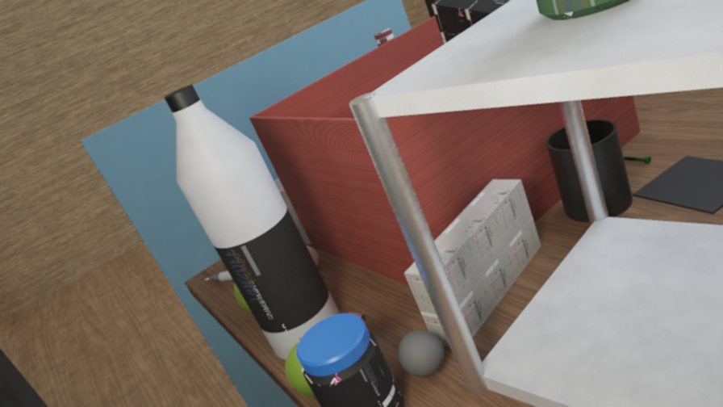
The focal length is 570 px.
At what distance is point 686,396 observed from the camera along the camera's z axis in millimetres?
399

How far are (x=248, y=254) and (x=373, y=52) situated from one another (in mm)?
438

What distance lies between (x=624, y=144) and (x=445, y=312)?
0.467 m

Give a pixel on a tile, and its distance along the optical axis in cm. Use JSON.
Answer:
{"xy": [688, 185], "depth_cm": 63.7}

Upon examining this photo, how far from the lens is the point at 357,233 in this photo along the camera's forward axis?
0.715m

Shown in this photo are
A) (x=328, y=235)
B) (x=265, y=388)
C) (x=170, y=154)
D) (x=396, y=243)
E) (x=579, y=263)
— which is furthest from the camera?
(x=265, y=388)

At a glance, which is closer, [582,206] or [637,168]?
[582,206]

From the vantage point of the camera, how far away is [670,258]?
0.526 metres

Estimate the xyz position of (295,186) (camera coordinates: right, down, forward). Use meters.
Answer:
(-0.092, -0.023, 0.795)

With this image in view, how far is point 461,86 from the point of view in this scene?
33.1 centimetres

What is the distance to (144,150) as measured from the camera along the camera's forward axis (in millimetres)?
1036

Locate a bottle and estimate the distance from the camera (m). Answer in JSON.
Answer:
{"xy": [248, 223], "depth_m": 0.570}

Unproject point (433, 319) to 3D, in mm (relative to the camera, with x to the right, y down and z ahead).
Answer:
(70, 112, 550)

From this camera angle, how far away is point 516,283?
608mm

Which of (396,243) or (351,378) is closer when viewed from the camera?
(351,378)

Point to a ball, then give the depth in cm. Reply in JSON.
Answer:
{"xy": [420, 354], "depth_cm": 51.3}

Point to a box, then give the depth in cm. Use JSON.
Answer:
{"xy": [482, 254], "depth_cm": 56.6}

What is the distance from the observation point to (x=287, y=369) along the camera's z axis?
21.82 inches

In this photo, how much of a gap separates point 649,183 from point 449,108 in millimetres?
433

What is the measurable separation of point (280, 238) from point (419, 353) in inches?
7.28

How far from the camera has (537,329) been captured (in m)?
0.512
